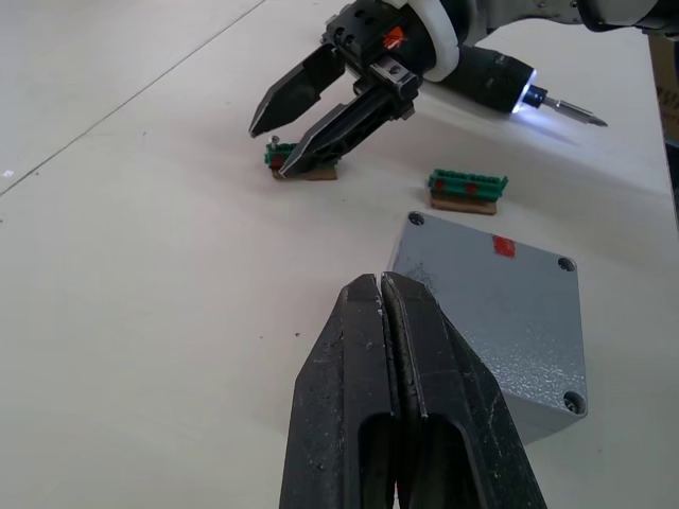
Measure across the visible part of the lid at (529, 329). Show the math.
True size ≈ 8.8 cm
Opposite edges: (445, 219), (587, 403)
Size in pixels = √((587 - 445)² + (403 - 219)²) = 232 px
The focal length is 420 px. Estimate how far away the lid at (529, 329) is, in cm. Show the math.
Depth = focal length · true size / size in pixels = 420 · 8.8 / 232 = 15.9 cm
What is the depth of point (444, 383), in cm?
6.2
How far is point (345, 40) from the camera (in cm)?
23.3
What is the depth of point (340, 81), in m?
0.336
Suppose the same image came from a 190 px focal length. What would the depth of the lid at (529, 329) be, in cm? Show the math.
Depth = focal length · true size / size in pixels = 190 · 8.8 / 232 = 7.2 cm
